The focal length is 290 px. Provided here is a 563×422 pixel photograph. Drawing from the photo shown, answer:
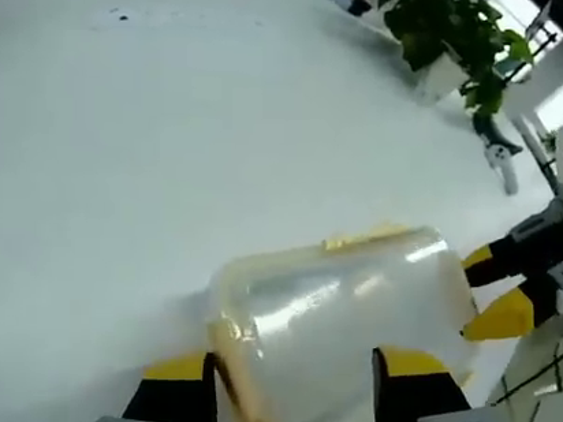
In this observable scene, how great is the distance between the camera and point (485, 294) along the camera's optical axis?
12.35 inches

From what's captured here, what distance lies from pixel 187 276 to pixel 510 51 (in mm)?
747

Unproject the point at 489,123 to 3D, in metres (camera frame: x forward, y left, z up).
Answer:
(0.610, -0.558, 0.242)

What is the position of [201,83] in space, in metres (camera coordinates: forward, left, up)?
(0.270, 0.083, 0.130)

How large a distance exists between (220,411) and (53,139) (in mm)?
232

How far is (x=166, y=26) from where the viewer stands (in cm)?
29.6

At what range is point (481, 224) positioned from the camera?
0.397 meters

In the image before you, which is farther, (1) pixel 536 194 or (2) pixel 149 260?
(1) pixel 536 194

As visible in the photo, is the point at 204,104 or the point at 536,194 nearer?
the point at 204,104

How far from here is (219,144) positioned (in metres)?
0.242

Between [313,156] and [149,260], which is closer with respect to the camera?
[149,260]

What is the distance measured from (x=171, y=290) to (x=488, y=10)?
0.692m

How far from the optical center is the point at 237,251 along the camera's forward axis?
203 millimetres

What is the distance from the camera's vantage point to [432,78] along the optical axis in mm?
479

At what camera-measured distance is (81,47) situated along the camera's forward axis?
0.225 m

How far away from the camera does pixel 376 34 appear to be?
648 millimetres

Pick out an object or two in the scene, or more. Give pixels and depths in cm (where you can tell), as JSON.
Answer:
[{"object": "clear plastic food container", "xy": [335, 346]}, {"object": "bench", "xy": [56, 161], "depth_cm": 16.9}]

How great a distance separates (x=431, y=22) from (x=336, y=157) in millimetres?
395
